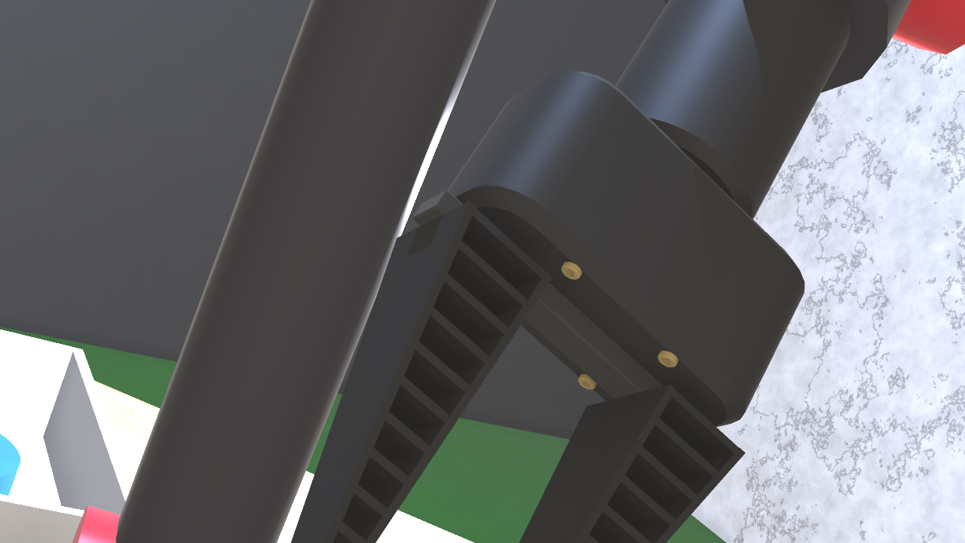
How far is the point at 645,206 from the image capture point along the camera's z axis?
381 mm

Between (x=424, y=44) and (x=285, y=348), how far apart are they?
14.2cm

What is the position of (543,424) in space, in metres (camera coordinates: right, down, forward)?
(0.174, 0.432, 4.359)

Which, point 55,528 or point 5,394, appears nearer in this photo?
point 55,528

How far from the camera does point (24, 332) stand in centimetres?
352.4

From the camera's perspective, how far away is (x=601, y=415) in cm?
39.7

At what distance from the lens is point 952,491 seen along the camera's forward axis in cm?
349.5

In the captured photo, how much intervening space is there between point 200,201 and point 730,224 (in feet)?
10.88

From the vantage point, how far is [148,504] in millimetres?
687

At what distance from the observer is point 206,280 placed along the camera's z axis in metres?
3.70

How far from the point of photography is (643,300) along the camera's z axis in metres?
0.37

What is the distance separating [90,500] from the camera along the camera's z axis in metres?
1.00

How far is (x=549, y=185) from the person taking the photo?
36.7 cm

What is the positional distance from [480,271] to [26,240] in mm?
3260

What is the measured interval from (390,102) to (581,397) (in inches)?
149.71

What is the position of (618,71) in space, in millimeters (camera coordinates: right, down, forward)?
(359, -528, 4066)

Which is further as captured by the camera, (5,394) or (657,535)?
(5,394)

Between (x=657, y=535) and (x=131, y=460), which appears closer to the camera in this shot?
(x=657, y=535)

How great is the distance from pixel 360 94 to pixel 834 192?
11.485ft

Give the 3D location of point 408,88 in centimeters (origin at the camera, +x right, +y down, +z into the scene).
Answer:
(-3.0, -7.4, 62.8)

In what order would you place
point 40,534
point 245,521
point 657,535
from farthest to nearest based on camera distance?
point 40,534 → point 245,521 → point 657,535

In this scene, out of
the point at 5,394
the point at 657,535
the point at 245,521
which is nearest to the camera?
the point at 657,535

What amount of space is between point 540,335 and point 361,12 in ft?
0.83
